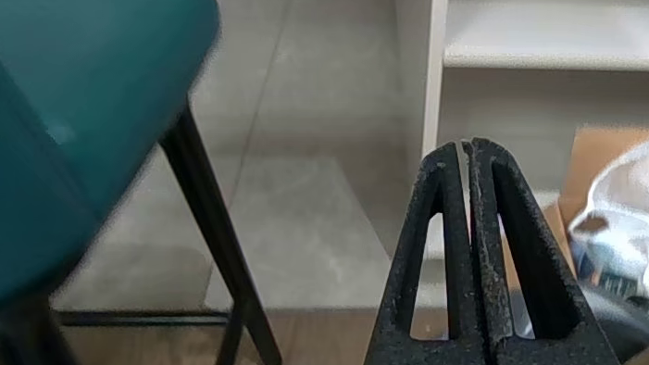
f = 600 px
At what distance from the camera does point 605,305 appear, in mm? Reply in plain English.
About 573 millimeters.
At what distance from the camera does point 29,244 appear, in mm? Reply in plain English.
About 322 millimeters.
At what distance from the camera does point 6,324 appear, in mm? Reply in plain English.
About 345 millimeters.
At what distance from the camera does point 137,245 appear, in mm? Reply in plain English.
About 1148 millimeters.
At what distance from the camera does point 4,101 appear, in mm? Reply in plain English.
About 282 millimeters.
